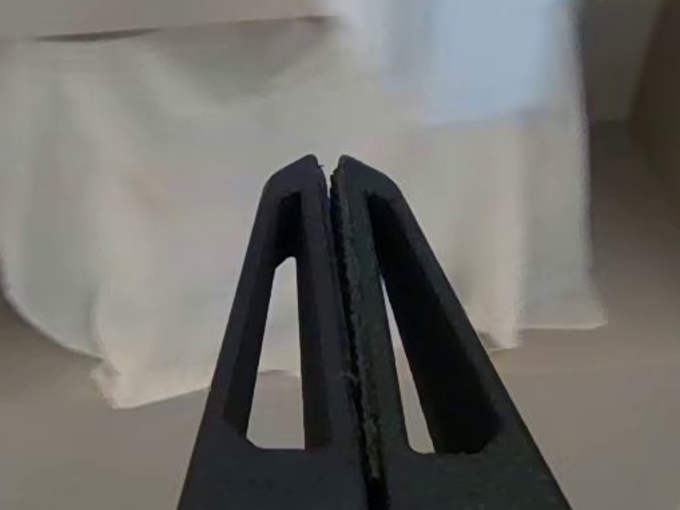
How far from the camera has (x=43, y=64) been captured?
0.645 meters

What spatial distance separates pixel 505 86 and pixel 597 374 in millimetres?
648

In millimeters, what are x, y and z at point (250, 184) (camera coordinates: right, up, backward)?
(-75, 58, -705)

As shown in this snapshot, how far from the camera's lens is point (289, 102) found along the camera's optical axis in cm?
68.7

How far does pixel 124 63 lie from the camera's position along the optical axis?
2.136ft

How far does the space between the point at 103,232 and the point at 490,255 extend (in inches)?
13.51

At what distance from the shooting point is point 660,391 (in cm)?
87.0

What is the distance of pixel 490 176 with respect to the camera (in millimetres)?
740

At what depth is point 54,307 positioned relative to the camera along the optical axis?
2.598ft

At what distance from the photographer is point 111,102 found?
0.672m

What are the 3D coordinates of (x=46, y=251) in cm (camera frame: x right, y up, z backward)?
(-26.2, 0.4, -75.1)

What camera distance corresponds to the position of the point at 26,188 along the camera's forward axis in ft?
2.314

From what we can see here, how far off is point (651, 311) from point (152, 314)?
1.563ft

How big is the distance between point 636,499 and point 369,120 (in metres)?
0.612

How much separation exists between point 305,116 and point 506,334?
0.917 feet

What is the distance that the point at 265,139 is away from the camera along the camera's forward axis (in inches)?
27.78

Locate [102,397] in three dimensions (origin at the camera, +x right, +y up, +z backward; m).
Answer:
(-0.224, -0.132, -0.803)
